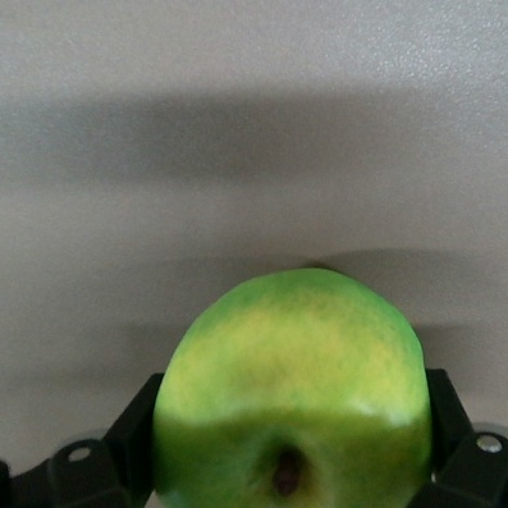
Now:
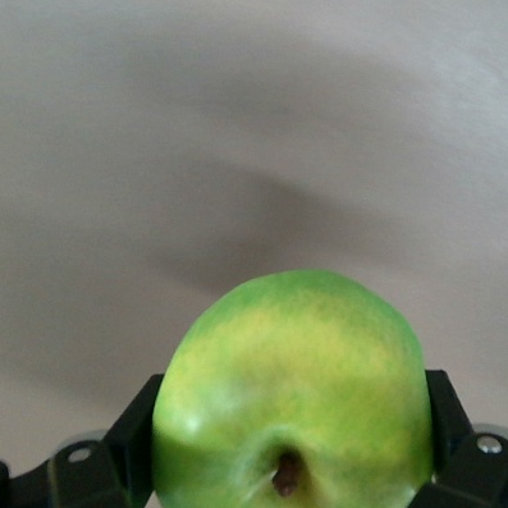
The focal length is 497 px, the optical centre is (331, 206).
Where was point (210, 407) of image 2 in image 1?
moved
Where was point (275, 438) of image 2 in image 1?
moved
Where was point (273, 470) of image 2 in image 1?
moved
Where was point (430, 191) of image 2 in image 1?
[220, 67]
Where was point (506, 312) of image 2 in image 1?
[437, 227]
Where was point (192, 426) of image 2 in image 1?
moved
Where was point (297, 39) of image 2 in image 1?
out of view
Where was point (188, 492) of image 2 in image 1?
moved
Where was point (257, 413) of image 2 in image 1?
moved
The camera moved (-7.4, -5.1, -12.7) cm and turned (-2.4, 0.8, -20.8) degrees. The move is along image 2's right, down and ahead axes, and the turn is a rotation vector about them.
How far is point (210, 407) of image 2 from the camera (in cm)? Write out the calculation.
Same point in image 1: it moved, so can't triangulate
Depth ≈ 11.4 cm
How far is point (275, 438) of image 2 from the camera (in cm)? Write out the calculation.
Same point in image 1: it moved, so can't triangulate
Depth ≈ 11.5 cm
